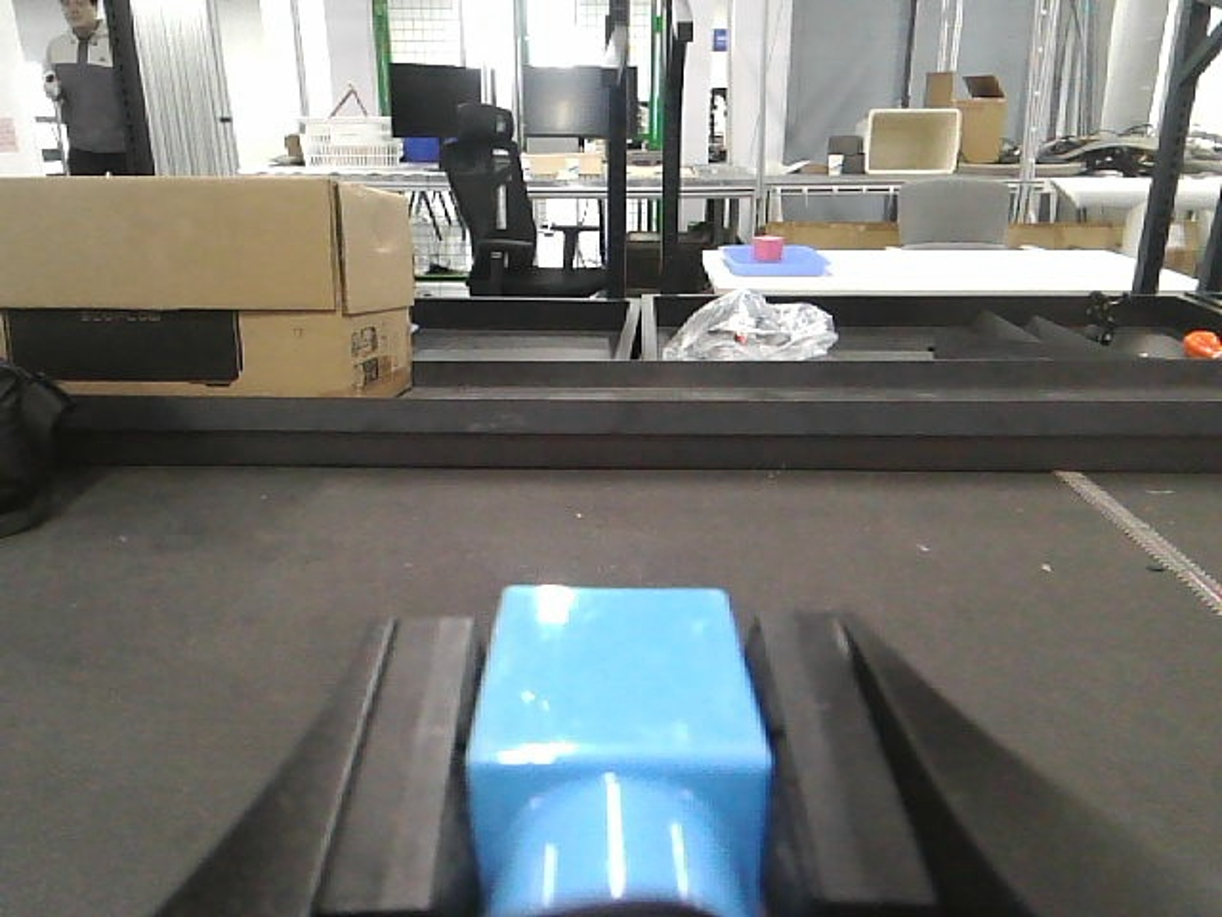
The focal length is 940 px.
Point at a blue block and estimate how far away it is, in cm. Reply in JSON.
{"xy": [615, 677], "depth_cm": 9.4}
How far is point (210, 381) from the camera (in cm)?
95.8
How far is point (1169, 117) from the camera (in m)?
1.780
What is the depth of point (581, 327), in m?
1.805
